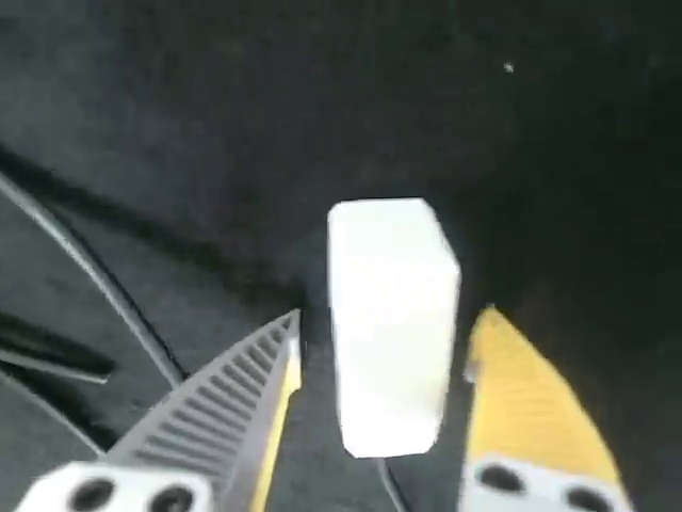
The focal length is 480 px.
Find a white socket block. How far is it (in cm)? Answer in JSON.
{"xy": [392, 299], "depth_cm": 9.2}
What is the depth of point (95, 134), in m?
0.105
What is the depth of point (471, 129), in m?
0.102
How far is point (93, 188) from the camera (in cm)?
11.0
